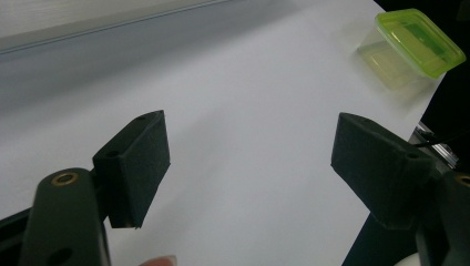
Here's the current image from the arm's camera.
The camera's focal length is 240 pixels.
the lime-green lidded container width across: 10 cm.
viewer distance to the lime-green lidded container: 32 cm.
